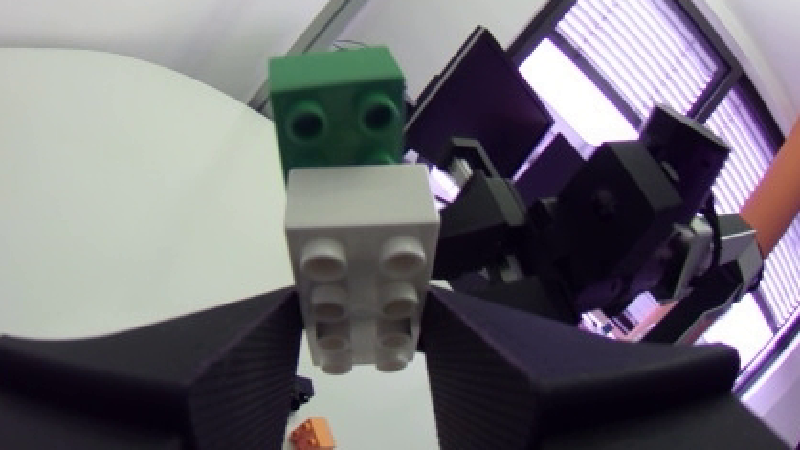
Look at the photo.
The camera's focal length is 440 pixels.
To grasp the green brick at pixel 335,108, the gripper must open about 3 centimetres.
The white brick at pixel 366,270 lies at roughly 9 centimetres from the camera.
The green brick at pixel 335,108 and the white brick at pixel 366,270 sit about 4 centimetres from each other.
